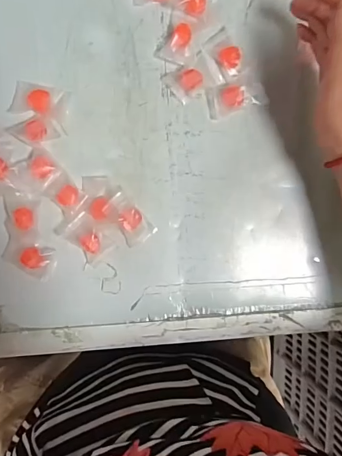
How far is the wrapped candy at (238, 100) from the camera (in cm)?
38.7
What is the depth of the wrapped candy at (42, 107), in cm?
37.6
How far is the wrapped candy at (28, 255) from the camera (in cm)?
38.0
